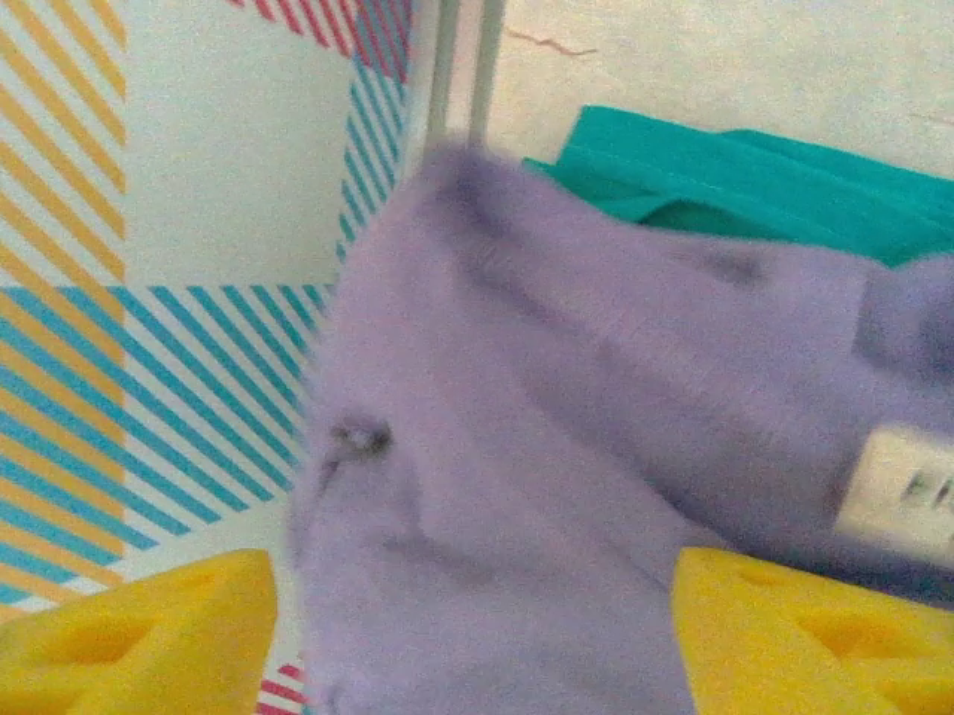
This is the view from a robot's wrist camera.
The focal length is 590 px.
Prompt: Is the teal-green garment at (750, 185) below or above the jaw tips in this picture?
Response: Above

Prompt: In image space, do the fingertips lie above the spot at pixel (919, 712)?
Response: Yes

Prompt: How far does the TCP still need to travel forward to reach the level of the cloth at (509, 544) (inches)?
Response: About 0.3 in

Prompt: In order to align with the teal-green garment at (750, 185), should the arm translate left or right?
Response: Right

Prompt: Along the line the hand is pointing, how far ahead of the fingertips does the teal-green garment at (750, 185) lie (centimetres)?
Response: About 5.5 cm

